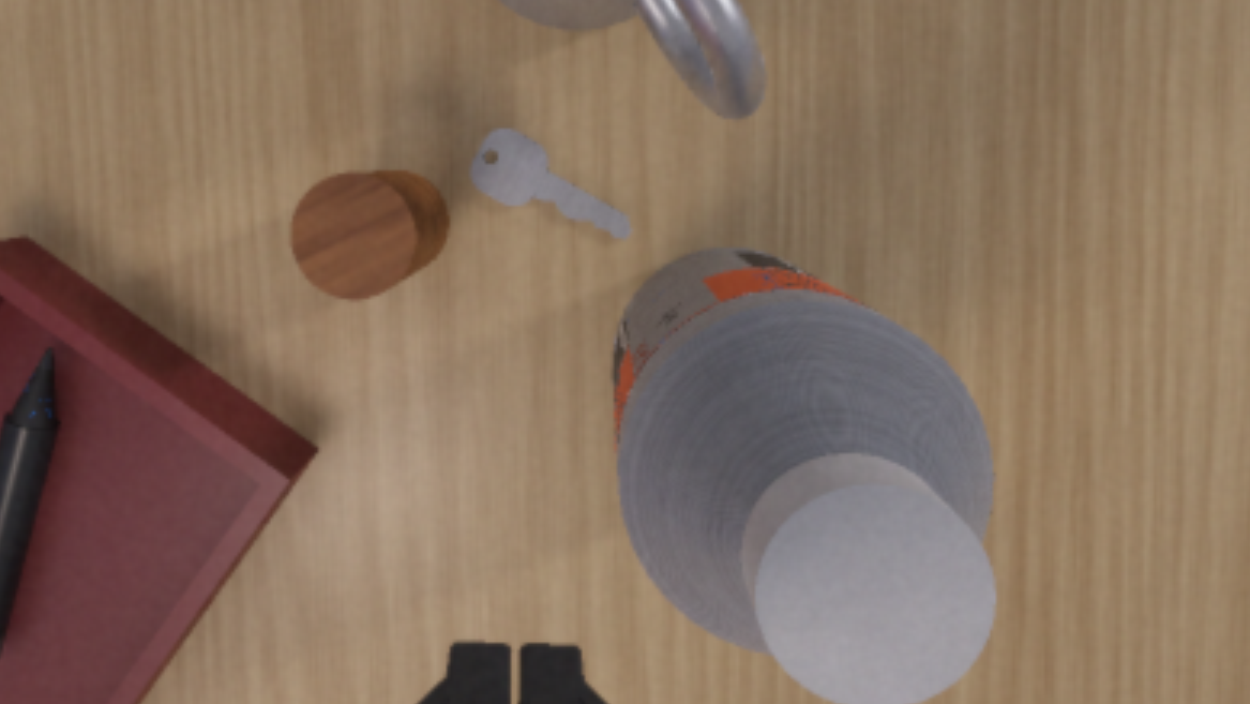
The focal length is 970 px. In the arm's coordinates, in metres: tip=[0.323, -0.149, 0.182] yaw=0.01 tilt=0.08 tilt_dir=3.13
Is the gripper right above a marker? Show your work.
Marker: pixel (4, 522)
Where the gripper would land: (564, 393)
Error right in the image ≈ -0.156 m
Error up in the image ≈ -0.039 m
Image right, in the arm's axes = (cos(yaw), sin(yaw)) = (cos(0.01), sin(0.01)) = (1.000, 0.010)
Image up, in the arm's axes = (-sin(yaw), cos(yaw)) = (-0.010, 1.000)
Move = error right × image right + error up × image up = -0.156 × (1.000, 0.010) + (-0.039) × (-0.010, 1.000) = (-0.156, -0.041) m
Target = tip + move = (0.323, -0.149) + (-0.156, -0.041) = (0.167, -0.190) m
Length of the move = √((-0.156)² + (-0.041)²) = 0.161 m
Lined up (within 0.02 m)? 0.161 ≥ 0.02, so no
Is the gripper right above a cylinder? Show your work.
Cylinder: pixel (367, 233)
Where the gripper would land: (564, 393)
Error right in the image ≈ -0.045 m
Error up in the image ≈ 0.048 m
Image right, in the arm's axes = (cos(yaw), sin(yaw)) = (cos(0.01), sin(0.01)) = (1.000, 0.010)
Image up, in the arm's axes = (-sin(yaw), cos(yaw)) = (-0.010, 1.000)
Move = error right × image right + error up × image up = -0.045 × (1.000, 0.010) + 0.048 × (-0.010, 1.000) = (-0.045, 0.048) m
Target = tip + move = (0.323, -0.149) + (-0.045, 0.048) = (0.278, -0.101) m
Length of the move = √((-0.045)² + 0.048²) = 0.066 m
Lined up (within 0.02 m)? 0.066 ≥ 0.02, so no
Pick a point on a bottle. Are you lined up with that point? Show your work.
Bottle: pixel (801, 445)
Where the gripper would land: (564, 393)
Error right in the image ≈ 0.039 m
Error up in the image ≈ 0.026 m, ignoring height (the point only appears below the landing spot because of the viewpoint)
Image right, in the arm's axes = (cos(yaw), sin(yaw)) = (cos(0.01), sin(0.01)) = (1.000, 0.010)
Image up, in the arm's axes = (-sin(yaw), cos(yaw)) = (-0.010, 1.000)
Move = error right × image right + error up × image up = 0.039 × (1.000, 0.010) + 0.026 × (-0.010, 1.000) = (0.039, 0.026) m
Target = tip + move = (0.323, -0.149) + (0.039, 0.026) = (0.362, -0.123) m
Length of the move = √(0.039² + 0.026²) = 0.047 m
Lined up (within 0.02 m)? 0.047 ≥ 0.02, so no
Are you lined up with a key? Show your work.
Key: pixel (538, 181)
Where the gripper would land: (564, 393)
Error right in the image ≈ -0.008 m
Error up in the image ≈ 0.060 m
Image right, in the arm's axes = (cos(yaw), sin(yaw)) = (cos(0.01), sin(0.01)) = (1.000, 0.010)
Image up, in the arm's axes = (-sin(yaw), cos(yaw)) = (-0.010, 1.000)
Move = error right × image right + error up × image up = -0.008 × (1.000, 0.010) + 0.060 × (-0.010, 1.000) = (-0.009, 0.060) m
Target = tip + move = (0.323, -0.149) + (-0.009, 0.060) = (0.314, -0.089) m
Length of the move = √((-0.009)² + 0.060²) = 0.061 m
Lined up (within 0.02 m)? 0.061 ≥ 0.02, so no
